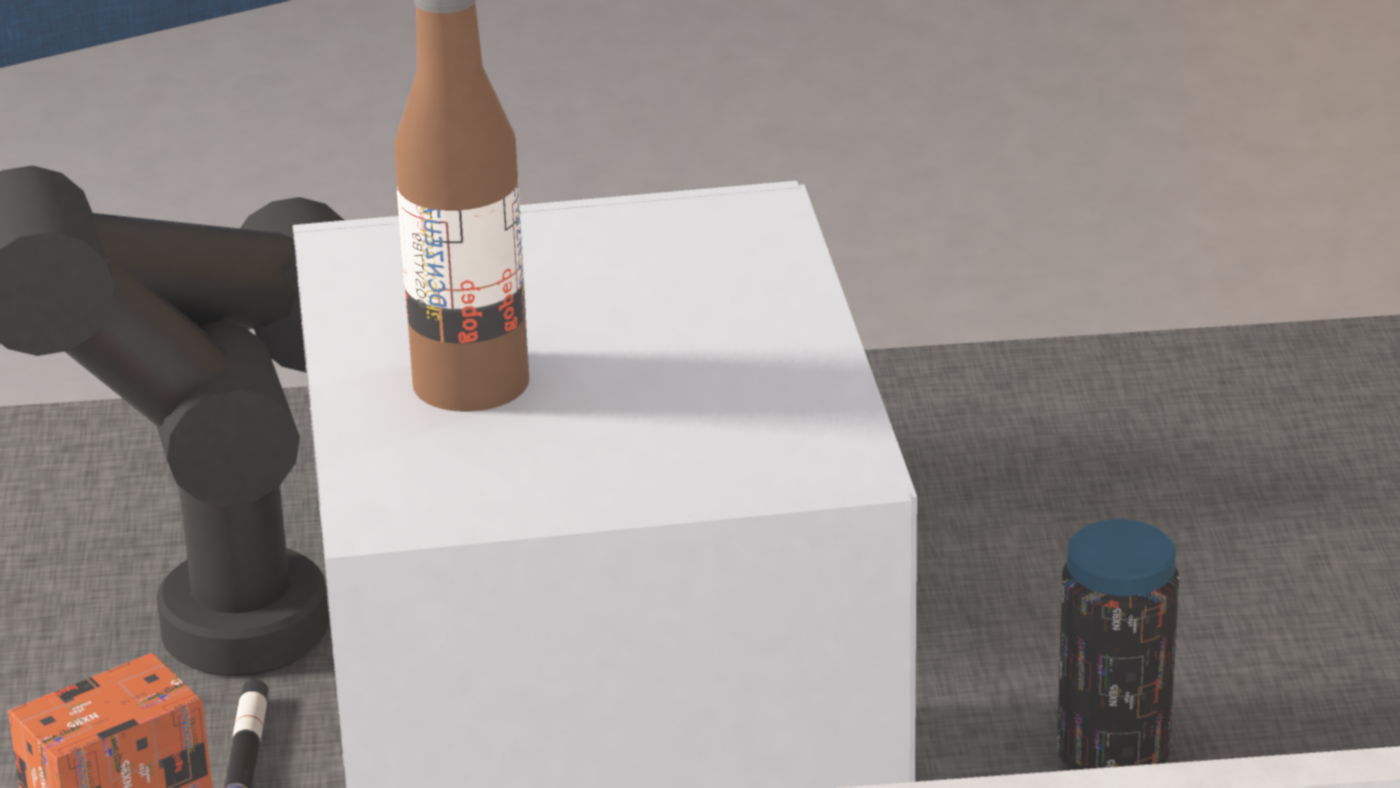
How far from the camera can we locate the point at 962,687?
2.234 meters

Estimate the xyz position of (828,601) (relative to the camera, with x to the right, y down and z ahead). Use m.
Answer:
(0.063, 0.101, 1.766)

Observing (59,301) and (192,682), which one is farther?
(192,682)

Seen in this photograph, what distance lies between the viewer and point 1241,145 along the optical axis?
477.4 centimetres

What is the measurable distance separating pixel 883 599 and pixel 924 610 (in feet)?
1.776

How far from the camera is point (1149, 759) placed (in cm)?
213.7

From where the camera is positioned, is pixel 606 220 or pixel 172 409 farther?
pixel 172 409

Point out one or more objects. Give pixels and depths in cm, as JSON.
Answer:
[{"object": "jar", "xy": [1117, 646], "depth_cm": 208.9}]

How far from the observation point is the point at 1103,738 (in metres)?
2.125

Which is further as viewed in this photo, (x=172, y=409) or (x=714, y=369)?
(x=172, y=409)

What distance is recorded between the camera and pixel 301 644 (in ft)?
7.444

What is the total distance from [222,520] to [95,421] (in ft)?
1.106

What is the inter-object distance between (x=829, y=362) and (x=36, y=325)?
1.701 ft

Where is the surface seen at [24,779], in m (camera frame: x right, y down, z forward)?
(-0.367, 0.210, 1.964)

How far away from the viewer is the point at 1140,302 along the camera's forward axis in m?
4.423

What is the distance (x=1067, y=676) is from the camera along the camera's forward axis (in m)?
2.123

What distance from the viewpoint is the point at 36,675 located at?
89.37 inches

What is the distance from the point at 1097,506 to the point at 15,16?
2.967m
